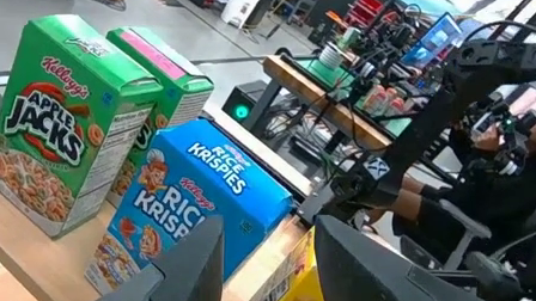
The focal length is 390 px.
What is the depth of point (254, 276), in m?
0.342
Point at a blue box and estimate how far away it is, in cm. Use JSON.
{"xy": [198, 180], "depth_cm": 19.2}
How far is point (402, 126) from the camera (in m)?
1.738
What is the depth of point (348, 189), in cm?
70.0
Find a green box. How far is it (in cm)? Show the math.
Pixel: (81, 96)
Opposite edges: (3, 94), (124, 158)
Span in the image = √((124 − 3)² + (158 − 94)²) = 137 px
Real span ≈ 8.2 cm
Depth = focal length × real span ÷ span in the image = 390 × 8.2 ÷ 137 = 23.3 cm
